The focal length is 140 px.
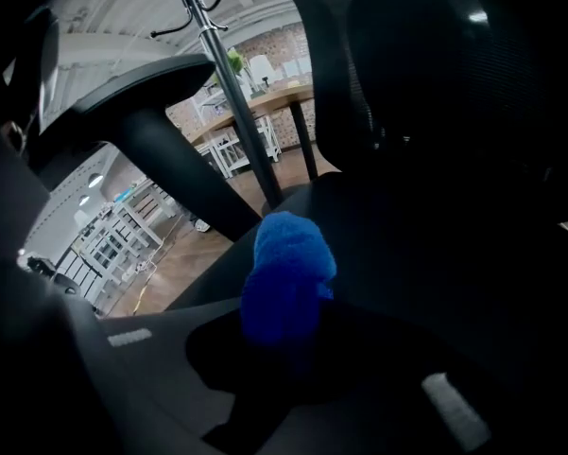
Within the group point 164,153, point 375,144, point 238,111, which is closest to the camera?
point 164,153

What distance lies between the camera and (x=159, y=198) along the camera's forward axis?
1.89m

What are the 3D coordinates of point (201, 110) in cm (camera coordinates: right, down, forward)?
(-143.7, -204.4, 184.0)

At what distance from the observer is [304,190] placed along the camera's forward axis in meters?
0.22

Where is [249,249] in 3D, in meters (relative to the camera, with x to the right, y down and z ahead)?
(-0.038, 0.025, 0.158)

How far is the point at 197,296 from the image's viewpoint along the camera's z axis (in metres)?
0.13

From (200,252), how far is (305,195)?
123.8 cm

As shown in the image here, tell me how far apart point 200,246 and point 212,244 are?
14.1cm

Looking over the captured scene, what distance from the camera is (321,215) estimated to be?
0.17 m

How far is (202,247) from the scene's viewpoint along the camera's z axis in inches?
46.71

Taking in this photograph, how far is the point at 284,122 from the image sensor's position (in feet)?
6.83

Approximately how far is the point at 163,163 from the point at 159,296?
1398 millimetres

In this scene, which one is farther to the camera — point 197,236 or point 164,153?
point 197,236

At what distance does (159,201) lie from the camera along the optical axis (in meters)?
1.90

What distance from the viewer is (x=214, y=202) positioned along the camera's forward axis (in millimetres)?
160

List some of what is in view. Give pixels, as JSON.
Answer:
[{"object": "blue cloth", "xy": [286, 277]}, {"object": "dark seat", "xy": [422, 257]}]

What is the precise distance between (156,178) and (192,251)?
1.34 metres

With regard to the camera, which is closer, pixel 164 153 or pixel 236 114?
pixel 164 153
